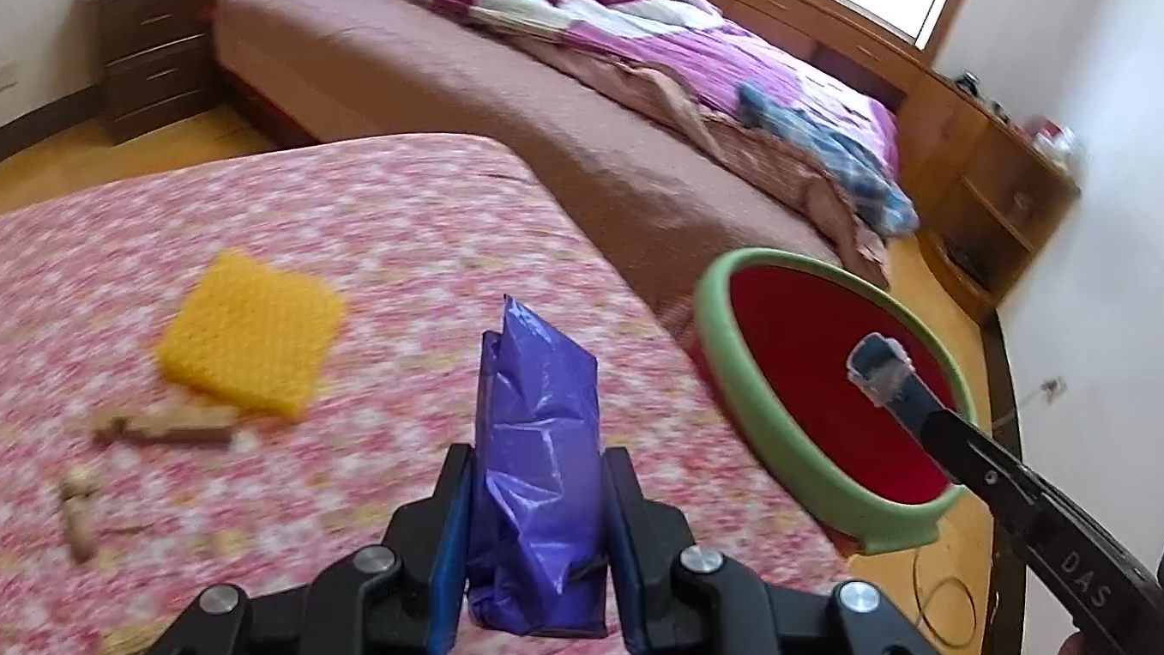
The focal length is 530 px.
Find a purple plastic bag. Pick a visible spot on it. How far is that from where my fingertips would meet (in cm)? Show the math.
Where the fingertips would meet: pixel (544, 462), depth ≈ 13.1 cm
Purple plastic bag: pixel (534, 566), depth ≈ 9.0 cm
Forward = object depth - fingertip depth = 9.0 - 13.1 = -4.1 cm
Right of the fingertips ≈ -0.2 cm
Down from the fingertips ≈ 0.9 cm
Distance = √(forward² + right² + down²) = √((-4.1)² + (-0.2)² + 0.9²) = 4.2 cm
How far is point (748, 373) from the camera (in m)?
0.27
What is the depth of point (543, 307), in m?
0.30
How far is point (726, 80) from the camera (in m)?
1.06
